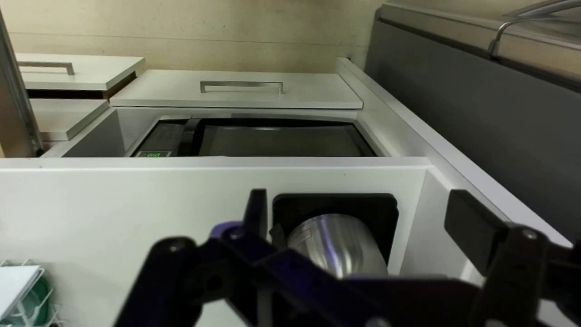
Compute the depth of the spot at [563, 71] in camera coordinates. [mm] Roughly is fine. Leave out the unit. 465
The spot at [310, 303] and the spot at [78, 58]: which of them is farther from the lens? spot at [78, 58]
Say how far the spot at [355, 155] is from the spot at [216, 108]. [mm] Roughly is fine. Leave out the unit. 416
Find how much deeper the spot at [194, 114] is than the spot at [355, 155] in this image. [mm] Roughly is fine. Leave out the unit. 179
